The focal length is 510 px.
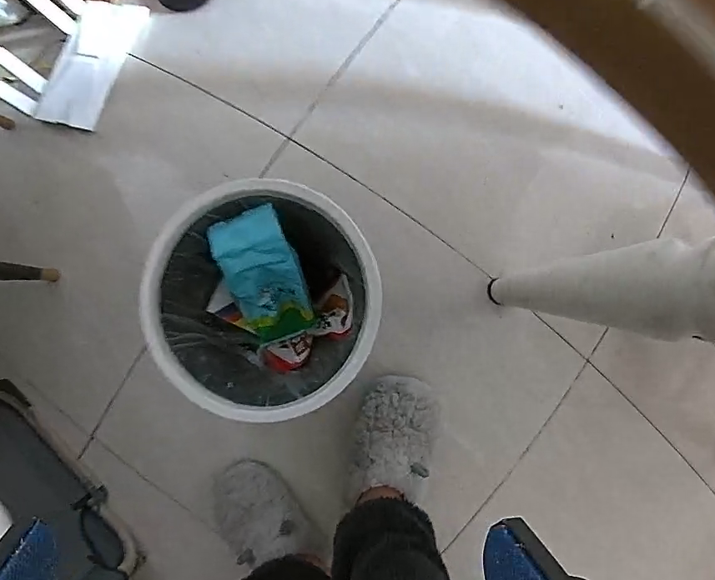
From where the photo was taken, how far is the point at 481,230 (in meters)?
0.806

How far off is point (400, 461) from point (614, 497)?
0.430m

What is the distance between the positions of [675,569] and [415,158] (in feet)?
3.067

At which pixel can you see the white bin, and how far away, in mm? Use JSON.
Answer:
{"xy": [264, 406], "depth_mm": 537}

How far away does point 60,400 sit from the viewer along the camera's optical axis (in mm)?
789

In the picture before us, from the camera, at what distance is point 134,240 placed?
0.799 m

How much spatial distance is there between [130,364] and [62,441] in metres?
0.210

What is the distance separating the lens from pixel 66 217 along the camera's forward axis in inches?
31.44

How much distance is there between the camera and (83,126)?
0.792 meters

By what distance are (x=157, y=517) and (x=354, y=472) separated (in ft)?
1.203

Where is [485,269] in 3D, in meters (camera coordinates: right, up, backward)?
(0.205, 0.036, -0.804)

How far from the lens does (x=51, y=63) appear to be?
79.0cm

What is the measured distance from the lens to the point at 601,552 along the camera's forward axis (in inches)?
31.03

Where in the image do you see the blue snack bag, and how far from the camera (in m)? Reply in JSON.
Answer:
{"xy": [260, 264], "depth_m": 0.576}

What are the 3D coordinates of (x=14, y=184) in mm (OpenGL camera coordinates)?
(-627, 225, -800)

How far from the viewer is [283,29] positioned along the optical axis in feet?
2.671
